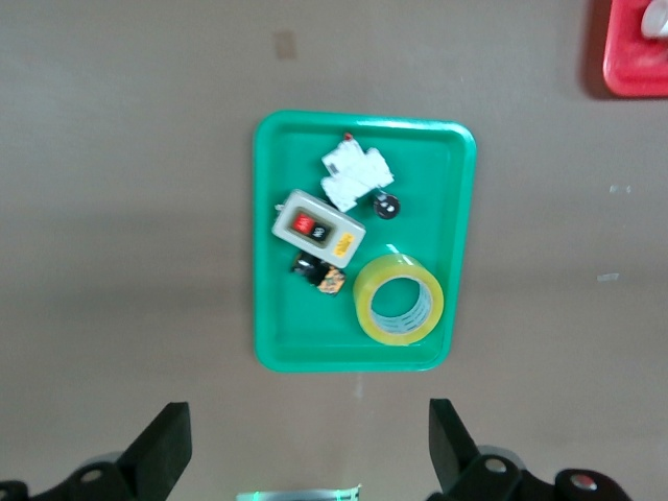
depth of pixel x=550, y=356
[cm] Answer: Roughly 60.4 centimeters.
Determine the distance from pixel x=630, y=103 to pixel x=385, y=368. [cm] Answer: Roughly 46.7 centimeters.
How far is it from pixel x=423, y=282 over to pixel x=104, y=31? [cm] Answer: Roughly 46.0 centimeters.
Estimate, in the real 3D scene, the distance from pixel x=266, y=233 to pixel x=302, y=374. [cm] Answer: Roughly 21.7 centimeters.
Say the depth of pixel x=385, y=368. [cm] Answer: Roughly 55.5 centimeters.
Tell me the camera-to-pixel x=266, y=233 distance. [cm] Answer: Roughly 48.9 centimeters.
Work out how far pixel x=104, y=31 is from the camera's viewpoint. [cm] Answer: Roughly 43.7 centimeters.
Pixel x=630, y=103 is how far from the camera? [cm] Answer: Roughly 51.0 centimeters.
